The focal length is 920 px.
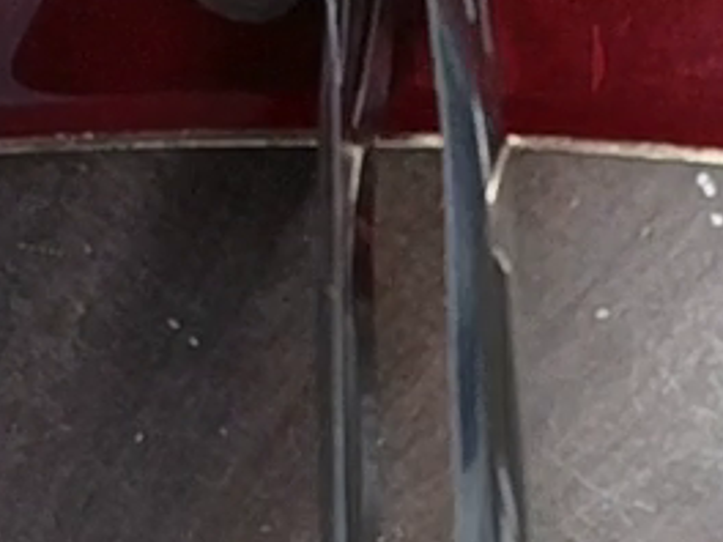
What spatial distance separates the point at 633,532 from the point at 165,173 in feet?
0.401

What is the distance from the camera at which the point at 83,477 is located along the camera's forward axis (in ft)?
0.671

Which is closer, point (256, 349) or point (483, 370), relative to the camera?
point (483, 370)

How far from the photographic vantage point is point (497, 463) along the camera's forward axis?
0.276 feet

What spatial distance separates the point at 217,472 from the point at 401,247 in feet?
0.213

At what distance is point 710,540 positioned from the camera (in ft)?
0.586

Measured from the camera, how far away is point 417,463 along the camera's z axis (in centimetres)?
18.8

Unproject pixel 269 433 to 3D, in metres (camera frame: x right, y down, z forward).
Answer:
(-0.020, 0.034, 0.193)

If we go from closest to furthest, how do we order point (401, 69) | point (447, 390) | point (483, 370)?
1. point (483, 370)
2. point (401, 69)
3. point (447, 390)

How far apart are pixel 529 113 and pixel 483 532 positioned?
3.64 inches

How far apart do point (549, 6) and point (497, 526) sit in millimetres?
109

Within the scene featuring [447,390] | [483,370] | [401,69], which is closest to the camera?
[483,370]

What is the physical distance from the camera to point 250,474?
196 mm

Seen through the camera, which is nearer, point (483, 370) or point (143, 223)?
point (483, 370)

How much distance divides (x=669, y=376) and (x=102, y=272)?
119 millimetres

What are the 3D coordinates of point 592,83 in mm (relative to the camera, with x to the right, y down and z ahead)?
(41, -35, 161)

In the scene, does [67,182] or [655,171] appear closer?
[655,171]

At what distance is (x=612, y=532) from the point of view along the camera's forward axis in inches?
7.18

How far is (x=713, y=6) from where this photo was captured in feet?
0.509

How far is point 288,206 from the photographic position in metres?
0.181

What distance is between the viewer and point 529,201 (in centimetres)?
17.1

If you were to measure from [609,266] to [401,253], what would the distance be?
0.132 ft

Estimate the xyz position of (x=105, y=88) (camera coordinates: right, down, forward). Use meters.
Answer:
(-0.052, -0.038, 0.181)
